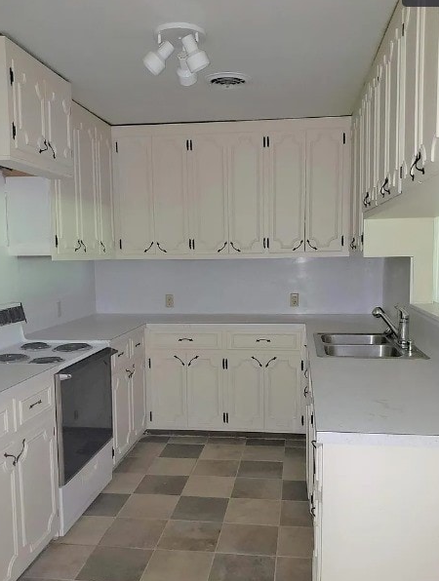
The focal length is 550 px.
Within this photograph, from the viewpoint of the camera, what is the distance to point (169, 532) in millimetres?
2694

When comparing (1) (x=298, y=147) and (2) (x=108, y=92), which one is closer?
(2) (x=108, y=92)

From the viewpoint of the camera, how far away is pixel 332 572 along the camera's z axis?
1.57 meters

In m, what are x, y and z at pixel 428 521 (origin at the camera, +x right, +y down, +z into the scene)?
(0.59, 0.65, 1.50)

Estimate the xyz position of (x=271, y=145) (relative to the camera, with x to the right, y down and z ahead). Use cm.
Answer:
(37, -103, 393)

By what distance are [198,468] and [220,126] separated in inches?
93.8

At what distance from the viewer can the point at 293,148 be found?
392 cm

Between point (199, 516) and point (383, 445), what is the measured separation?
163 centimetres

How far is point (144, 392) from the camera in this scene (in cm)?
401

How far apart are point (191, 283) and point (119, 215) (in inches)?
31.1

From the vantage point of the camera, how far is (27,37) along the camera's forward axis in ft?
7.79

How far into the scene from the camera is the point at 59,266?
3.88 m

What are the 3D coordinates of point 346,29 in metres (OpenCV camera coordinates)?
(0.53, -1.08, 2.31)

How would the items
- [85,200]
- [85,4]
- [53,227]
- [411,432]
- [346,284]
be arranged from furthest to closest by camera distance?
1. [346,284]
2. [85,200]
3. [53,227]
4. [85,4]
5. [411,432]

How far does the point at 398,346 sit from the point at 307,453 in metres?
0.78

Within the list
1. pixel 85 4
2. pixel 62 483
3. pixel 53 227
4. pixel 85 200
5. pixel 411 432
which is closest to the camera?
pixel 411 432

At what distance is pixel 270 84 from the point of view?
3.07m

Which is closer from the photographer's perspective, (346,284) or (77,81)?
(77,81)

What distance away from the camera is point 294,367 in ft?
12.7

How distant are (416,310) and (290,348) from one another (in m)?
1.22

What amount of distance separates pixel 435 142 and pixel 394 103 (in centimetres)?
71

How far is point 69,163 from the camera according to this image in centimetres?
302

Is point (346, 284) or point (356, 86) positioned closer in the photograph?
point (356, 86)
